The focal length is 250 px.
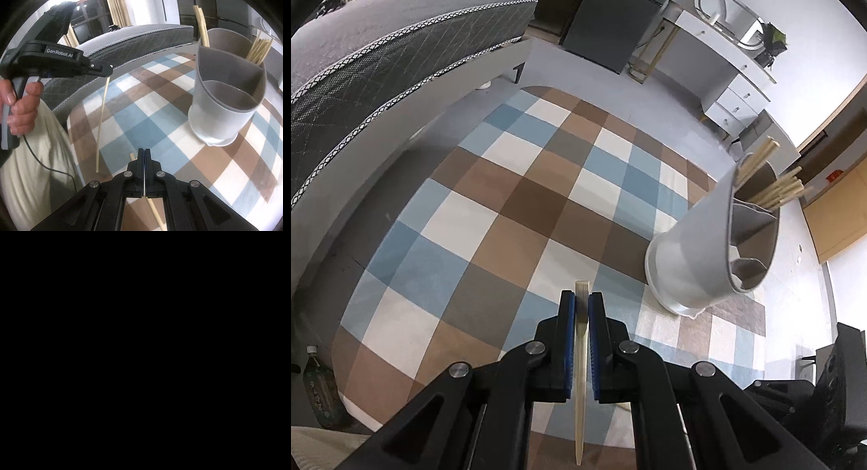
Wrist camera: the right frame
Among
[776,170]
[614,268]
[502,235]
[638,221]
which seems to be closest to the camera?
[502,235]

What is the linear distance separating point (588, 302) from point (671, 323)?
191mm

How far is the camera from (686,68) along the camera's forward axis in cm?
164.1

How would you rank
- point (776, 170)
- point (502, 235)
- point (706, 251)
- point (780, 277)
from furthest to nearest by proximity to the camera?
point (776, 170)
point (780, 277)
point (502, 235)
point (706, 251)

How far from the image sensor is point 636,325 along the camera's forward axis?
0.247m

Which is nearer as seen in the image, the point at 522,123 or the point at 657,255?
the point at 657,255

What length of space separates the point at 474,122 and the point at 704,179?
0.767 metres

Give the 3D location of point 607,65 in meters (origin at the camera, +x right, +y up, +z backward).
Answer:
(0.204, 1.204, -1.446)

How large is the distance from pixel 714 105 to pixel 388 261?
6.538 feet

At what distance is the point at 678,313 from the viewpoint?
258mm

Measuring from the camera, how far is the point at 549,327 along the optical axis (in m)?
0.095

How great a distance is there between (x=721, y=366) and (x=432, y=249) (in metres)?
0.378

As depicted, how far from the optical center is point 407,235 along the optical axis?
0.199 meters

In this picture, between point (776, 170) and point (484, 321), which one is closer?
point (484, 321)

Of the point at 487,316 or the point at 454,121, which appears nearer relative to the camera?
the point at 487,316

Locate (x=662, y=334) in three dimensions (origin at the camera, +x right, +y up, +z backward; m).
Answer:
(0.096, -0.113, -0.253)

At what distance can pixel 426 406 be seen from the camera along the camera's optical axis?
45 millimetres

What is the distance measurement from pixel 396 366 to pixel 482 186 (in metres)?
0.206

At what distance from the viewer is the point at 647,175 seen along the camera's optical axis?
0.379 metres

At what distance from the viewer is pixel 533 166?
29.9 centimetres

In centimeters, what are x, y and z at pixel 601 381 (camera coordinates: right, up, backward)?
(0.7, -4.5, -6.6)

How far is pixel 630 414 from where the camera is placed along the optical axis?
0.641 feet

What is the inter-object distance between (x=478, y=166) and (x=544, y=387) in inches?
10.48
